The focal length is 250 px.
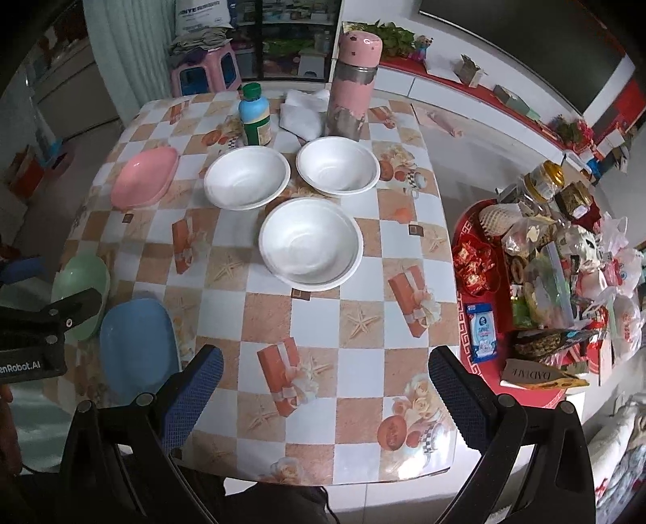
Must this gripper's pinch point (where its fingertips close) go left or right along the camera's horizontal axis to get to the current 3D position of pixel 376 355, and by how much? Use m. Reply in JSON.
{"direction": "right", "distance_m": 0.064}

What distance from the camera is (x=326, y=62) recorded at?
1123 millimetres

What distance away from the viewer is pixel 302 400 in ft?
0.911

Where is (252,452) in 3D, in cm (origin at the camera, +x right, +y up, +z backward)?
(-9.1, -22.2, -24.5)

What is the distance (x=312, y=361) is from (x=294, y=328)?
0.047 meters

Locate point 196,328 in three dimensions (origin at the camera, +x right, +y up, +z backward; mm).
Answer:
(-169, -69, -290)

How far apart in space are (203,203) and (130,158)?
26.3cm

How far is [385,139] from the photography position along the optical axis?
1.434 ft

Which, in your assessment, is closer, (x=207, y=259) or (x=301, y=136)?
(x=207, y=259)

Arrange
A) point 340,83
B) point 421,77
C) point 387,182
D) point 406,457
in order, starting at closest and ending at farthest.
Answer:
point 406,457, point 340,83, point 387,182, point 421,77

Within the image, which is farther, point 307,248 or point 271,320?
point 307,248

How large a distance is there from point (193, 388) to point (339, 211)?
0.933 ft

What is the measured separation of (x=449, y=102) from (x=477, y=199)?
82.6cm

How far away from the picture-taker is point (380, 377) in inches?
11.62

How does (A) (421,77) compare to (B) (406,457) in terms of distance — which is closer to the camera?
(B) (406,457)

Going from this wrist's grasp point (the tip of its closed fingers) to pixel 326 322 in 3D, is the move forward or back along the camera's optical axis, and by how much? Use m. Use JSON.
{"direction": "forward", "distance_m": 0.184}

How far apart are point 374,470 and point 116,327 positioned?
40.8cm

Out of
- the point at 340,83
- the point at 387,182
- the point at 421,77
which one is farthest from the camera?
the point at 421,77

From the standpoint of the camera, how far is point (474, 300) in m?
0.545

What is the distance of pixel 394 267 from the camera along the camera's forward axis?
0.346 m

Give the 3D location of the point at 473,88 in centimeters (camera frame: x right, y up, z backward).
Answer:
(110.4, 140.3, -120.9)

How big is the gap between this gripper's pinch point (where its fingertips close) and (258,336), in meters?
0.193

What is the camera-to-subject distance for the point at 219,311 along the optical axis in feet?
0.989

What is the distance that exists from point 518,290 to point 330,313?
1.809ft

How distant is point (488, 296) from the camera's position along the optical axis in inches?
21.46

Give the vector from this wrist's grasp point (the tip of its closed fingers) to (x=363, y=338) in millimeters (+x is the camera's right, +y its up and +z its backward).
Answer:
(48, -45, -182)

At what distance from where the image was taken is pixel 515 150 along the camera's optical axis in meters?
1.455
